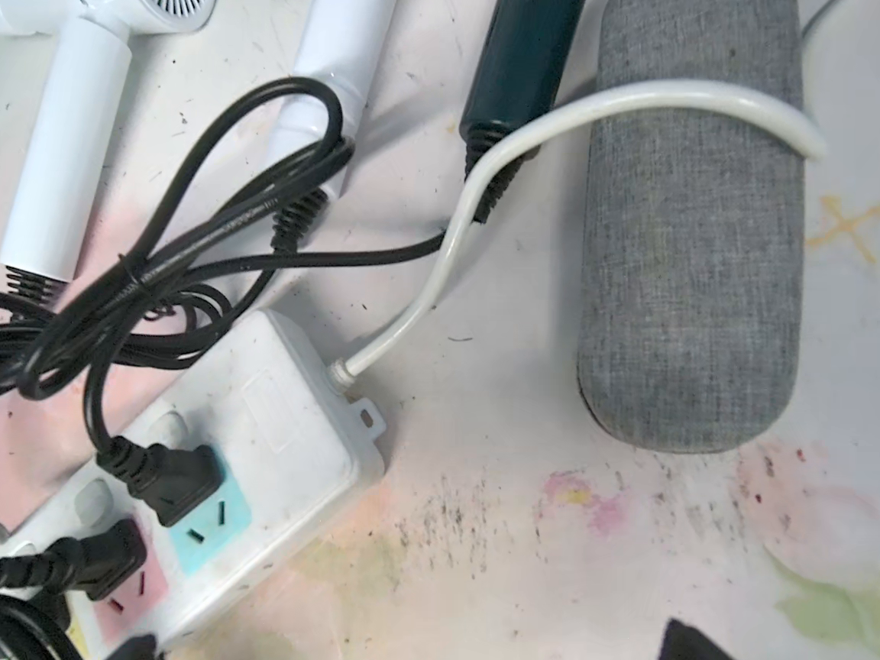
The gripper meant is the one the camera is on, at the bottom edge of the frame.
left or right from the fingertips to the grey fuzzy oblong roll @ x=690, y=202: right
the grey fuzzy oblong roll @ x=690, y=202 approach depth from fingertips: 9.5cm
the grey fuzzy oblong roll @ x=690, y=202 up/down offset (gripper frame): 5.8cm up
